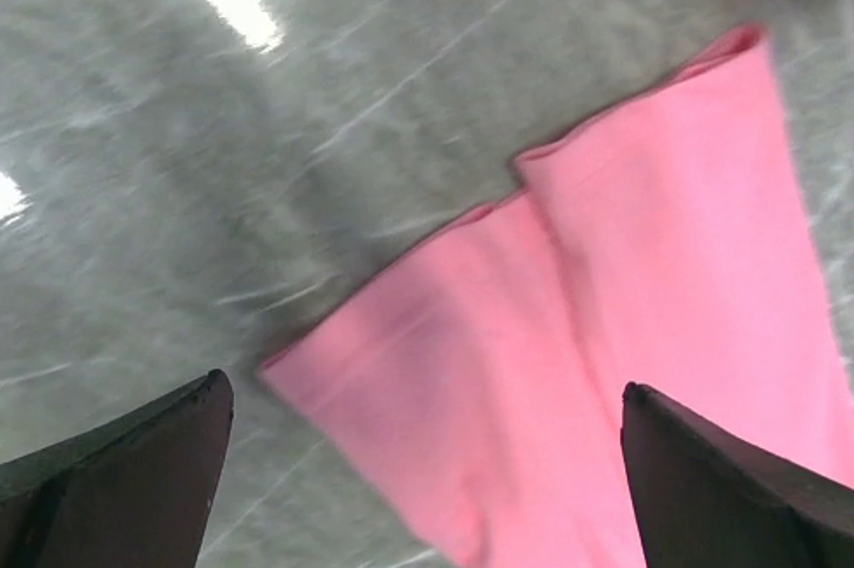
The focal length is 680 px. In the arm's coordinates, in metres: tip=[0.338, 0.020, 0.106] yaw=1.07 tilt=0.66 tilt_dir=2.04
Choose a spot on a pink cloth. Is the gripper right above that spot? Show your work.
Pink cloth: at (652, 257)
Where the gripper would land: (323, 275)
Error right in the image ≈ 0.133 m
Error up in the image ≈ -0.005 m, ignoring height (the point only appears above the landing spot because of the viewpoint)
Image right, in the arm's axes = (cos(yaw), sin(yaw)) = (cos(1.07), sin(1.07)) = (0.480, 0.877)
Image up, in the arm's axes = (-sin(yaw), cos(yaw)) = (-0.877, 0.480)
Move = error right × image right + error up × image up = 0.133 × (0.480, 0.877) + (-0.005) × (-0.877, 0.480) = (0.068, 0.114) m
New position = tip + move = (0.338, 0.020) + (0.068, 0.114) = (0.406, 0.134) m
Distance to move = √(0.068² + 0.114²) = 0.133 m
Lined up (within 0.02 m)? 0.133 ≥ 0.02, so no
